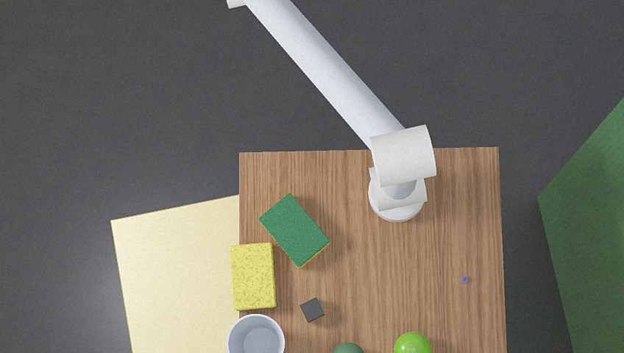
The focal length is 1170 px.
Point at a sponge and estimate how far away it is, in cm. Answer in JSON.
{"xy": [294, 231], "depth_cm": 189.5}
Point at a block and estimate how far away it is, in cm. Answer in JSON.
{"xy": [312, 309], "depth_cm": 187.5}
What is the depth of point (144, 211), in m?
2.846
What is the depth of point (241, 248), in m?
1.898
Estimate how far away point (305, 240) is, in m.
1.891
